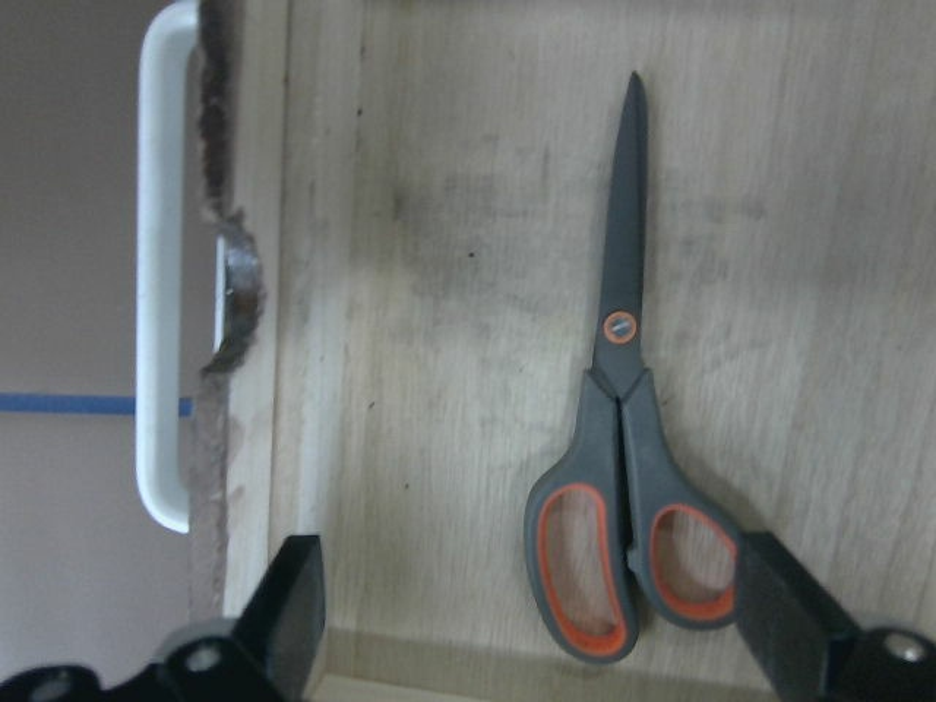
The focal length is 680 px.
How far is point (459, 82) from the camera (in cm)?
22.2
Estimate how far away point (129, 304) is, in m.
0.345
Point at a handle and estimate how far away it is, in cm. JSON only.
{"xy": [587, 476], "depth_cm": 22.2}
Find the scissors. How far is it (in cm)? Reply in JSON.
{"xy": [619, 468], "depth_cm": 22.1}
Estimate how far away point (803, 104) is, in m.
0.210
